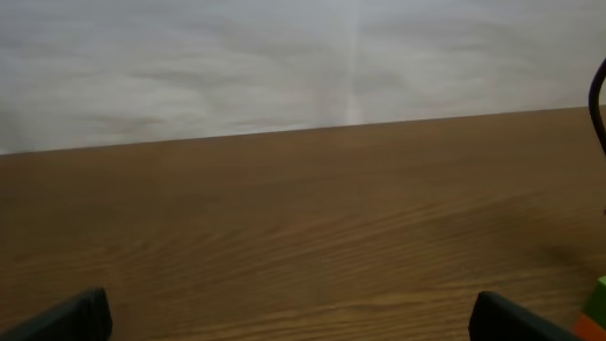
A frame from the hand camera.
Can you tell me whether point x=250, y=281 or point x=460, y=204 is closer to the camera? point x=250, y=281
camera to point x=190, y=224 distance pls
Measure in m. roughly 0.419 metres
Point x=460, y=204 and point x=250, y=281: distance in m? roughly 0.278 metres
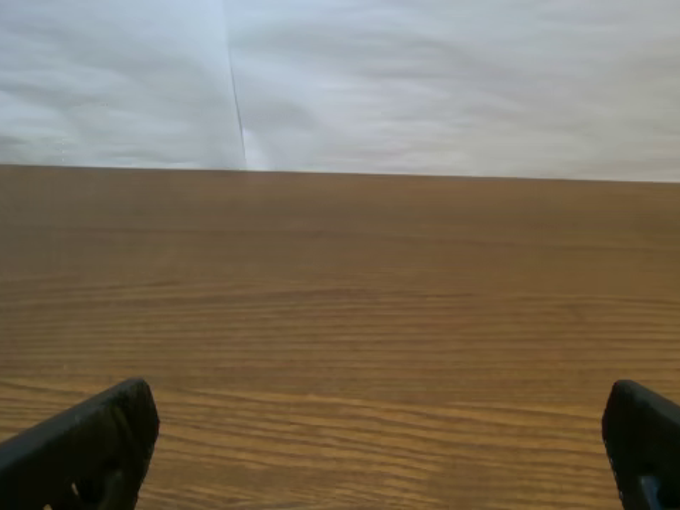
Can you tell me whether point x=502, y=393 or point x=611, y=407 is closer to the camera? point x=611, y=407
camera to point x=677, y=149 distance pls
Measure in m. roughly 0.555 metres
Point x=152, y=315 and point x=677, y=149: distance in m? roughly 0.635 metres
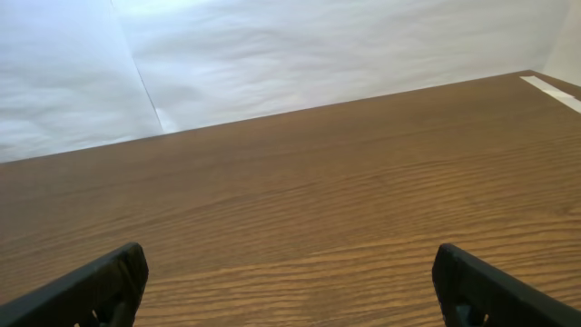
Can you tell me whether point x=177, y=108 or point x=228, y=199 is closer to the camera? point x=228, y=199
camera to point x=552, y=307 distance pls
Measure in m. roughly 0.061 metres
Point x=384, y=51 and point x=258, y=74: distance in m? roughly 0.254 metres
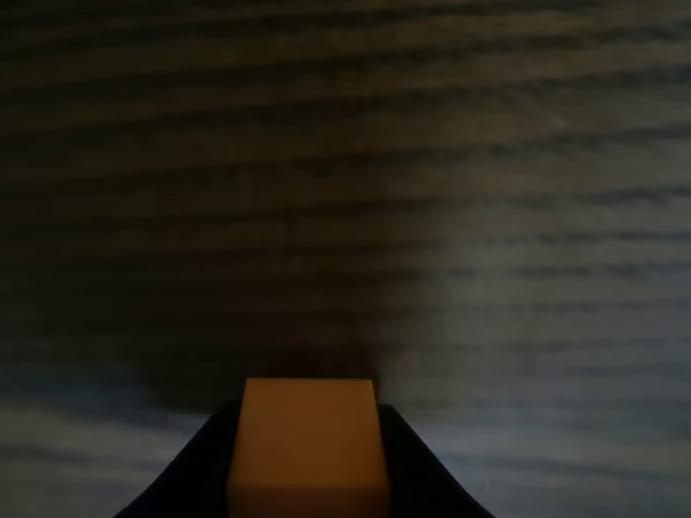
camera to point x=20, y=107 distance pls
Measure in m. roughly 0.072 metres
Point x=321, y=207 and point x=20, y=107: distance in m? roughly 0.053 metres
